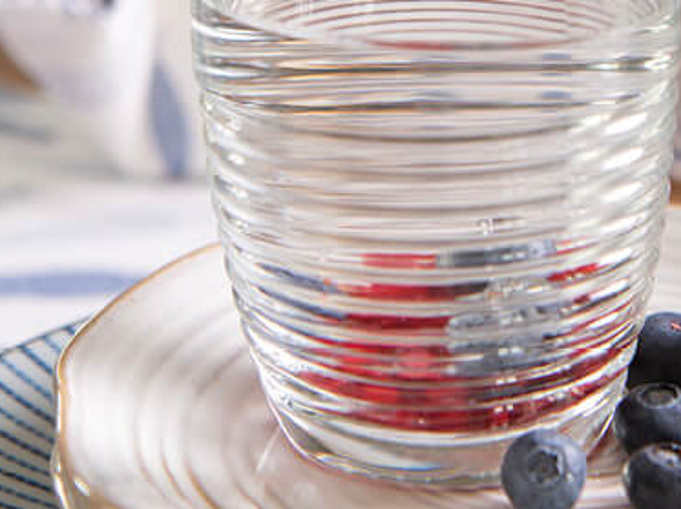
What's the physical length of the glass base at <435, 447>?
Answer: 1.9 inches
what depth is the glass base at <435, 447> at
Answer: 11.8 inches
